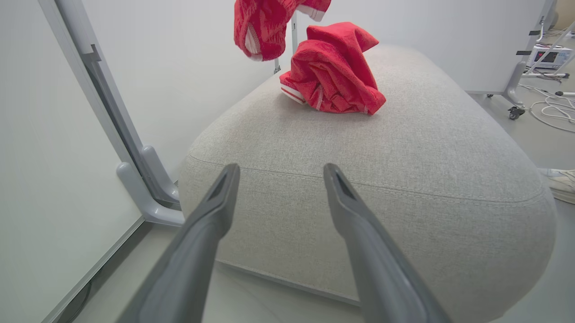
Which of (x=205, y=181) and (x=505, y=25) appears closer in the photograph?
(x=205, y=181)

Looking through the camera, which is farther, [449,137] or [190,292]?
[449,137]

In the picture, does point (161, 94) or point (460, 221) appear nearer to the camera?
point (460, 221)

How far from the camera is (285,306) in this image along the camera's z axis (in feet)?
1.513

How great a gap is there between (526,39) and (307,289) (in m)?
1.455

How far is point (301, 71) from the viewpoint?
1.166 ft

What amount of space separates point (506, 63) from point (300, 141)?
135.8cm

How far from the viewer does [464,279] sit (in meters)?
0.253

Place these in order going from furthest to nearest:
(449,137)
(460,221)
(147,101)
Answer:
(147,101) → (449,137) → (460,221)

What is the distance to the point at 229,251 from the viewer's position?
0.396 meters

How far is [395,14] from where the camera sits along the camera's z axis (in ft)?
3.524

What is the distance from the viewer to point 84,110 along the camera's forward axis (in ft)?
1.442

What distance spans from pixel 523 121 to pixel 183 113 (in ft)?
5.071

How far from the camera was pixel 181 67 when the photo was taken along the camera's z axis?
2.233 feet

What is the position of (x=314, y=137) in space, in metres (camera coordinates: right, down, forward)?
(0.040, -0.026, 0.329)

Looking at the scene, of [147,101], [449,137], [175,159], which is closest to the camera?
[449,137]

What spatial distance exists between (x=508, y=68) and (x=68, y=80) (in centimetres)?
169.3

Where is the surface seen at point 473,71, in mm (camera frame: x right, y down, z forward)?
(968, -435, 1106)

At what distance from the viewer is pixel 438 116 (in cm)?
33.8

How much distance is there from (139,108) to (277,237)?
0.504 meters

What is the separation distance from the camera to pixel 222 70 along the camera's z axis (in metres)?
0.890

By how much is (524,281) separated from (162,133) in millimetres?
795

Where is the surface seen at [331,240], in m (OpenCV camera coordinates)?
(0.059, 0.116, 0.294)
